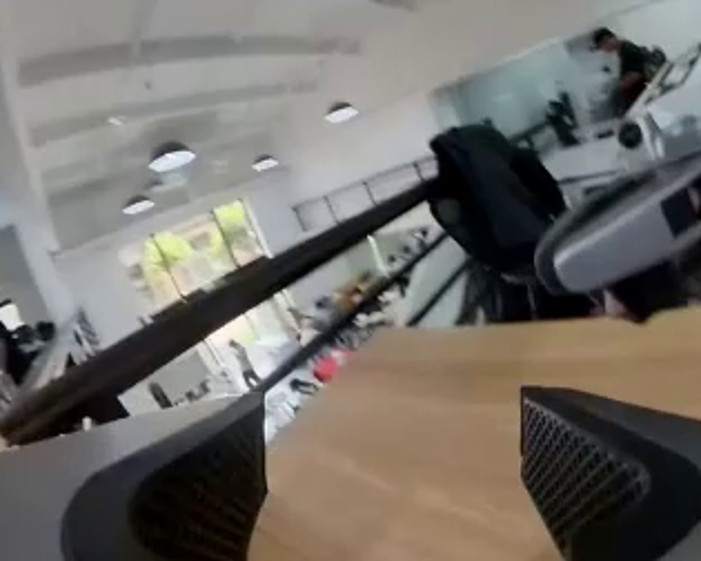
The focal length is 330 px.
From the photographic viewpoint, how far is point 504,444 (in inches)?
15.42

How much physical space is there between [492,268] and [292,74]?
6.673 m

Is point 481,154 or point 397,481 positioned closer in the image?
point 397,481

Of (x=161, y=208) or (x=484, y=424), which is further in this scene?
(x=161, y=208)

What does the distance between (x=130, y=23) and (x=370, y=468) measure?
186.20 inches

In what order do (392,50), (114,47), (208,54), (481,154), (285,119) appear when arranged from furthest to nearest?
(285,119)
(392,50)
(208,54)
(114,47)
(481,154)

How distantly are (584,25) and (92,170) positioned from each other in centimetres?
895.9

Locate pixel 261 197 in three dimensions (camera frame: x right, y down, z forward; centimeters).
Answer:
(-211.5, -191.9, 772.0)

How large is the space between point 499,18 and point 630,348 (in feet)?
20.477

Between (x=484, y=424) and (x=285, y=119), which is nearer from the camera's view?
(x=484, y=424)

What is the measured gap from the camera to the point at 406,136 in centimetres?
605.5

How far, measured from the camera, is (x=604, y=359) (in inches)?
16.62

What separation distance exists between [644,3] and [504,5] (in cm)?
230.4

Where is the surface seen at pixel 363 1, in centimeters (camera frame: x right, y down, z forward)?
(8.2, -437.4, 426.1)

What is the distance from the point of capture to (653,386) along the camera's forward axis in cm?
33.7

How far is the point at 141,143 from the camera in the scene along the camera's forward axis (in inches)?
230.79

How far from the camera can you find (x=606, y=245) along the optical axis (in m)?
0.116

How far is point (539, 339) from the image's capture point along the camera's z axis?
1.780 ft

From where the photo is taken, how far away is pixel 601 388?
0.383 metres

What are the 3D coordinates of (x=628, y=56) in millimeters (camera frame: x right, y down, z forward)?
(4075, -3270, 3301)

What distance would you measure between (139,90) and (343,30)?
11.891ft

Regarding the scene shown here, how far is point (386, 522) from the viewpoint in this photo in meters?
0.359

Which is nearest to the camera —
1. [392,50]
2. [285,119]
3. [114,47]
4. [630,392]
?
[630,392]
